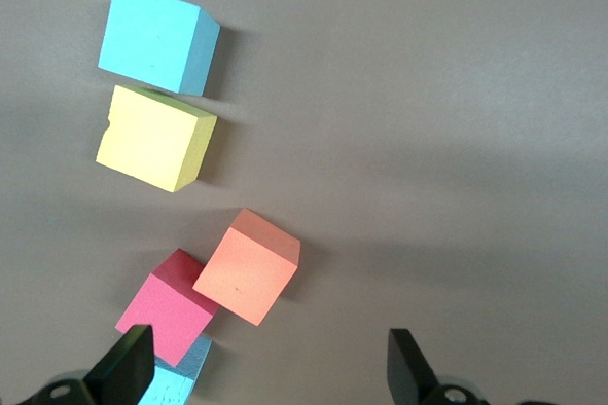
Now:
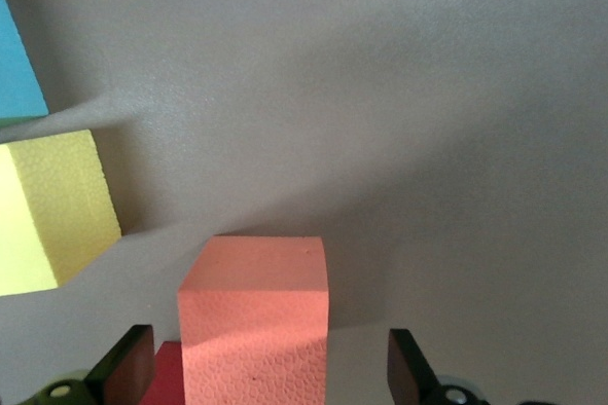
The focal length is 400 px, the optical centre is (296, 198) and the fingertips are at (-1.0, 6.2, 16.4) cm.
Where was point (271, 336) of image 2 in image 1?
[258, 272]
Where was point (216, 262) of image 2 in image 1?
[248, 222]
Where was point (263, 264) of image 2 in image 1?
[270, 237]
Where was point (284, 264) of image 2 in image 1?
[279, 243]
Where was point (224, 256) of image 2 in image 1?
[251, 222]
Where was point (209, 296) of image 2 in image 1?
[242, 237]
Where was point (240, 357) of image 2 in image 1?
[237, 274]
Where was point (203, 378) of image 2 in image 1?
[212, 275]
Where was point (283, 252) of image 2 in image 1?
[280, 237]
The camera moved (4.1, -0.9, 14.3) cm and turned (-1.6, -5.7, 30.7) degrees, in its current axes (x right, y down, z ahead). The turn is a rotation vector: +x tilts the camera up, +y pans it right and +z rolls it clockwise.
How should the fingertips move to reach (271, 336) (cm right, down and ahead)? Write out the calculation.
Same point in image 1: (258, 272)
Lens distortion: small
Without the rotation = (258, 272) rotated by (1.6, 5.7, -30.7) degrees = (336, 260)
Parallax in y = 260 - 336 = -76 px
Pixels from centre = 260 - 198 = 62 px
Depth = (focal length * move down - pixels from centre * move ahead) / parallax = (400 * (-0.9) - 62 * 14.3) / (-76) = (-360 - 886.6) / (-76) = -1246.6 / (-76) = 16.4 cm
Right of the camera = (x - centre x) * depth / focal length = (271 - 296) * 16.4 / 400 = -1.0 cm
Down from the camera = (y - centre y) * depth / focal length = (336 - 198) * 16.4 / 400 = 5.7 cm
Offset = (right, down, depth) - fingertips = (-1.0, 5.7, 16.4) - (-1.0, 6.2, 16.4) = (0.0, -0.5, 0.0) cm
Between the fingers? yes
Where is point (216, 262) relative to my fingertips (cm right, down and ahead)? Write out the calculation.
Same point in image 1: (248, 222)
Lens distortion: small
Without the rotation = (248, 222) rotated by (1.6, 5.7, -30.7) degrees = (302, 222)
Parallax in x = 302 - 216 = 86 px
Pixels from centre = 302 - 296 = 6 px
Depth = (focal length * move right - pixels from centre * move ahead) / parallax = (400 * 4.1 - 6 * 14.3) / 86 = (1640 - 85.8) / 86 = 1554.2 / 86 = 18.1 cm
Right of the camera = (x - centre x) * depth / focal length = (216 - 296) * 18.1 / 400 = -3.6 cm
Down from the camera = (y - centre y) * depth / focal length = (262 - 198) * 18.1 / 400 = 2.9 cm
Offset = (right, down, depth) - fingertips = (-3.6, 2.9, 18.1) - (-1.0, 6.2, 16.4) = (-2.6, -3.3, 1.7) cm
Between the fingers? no
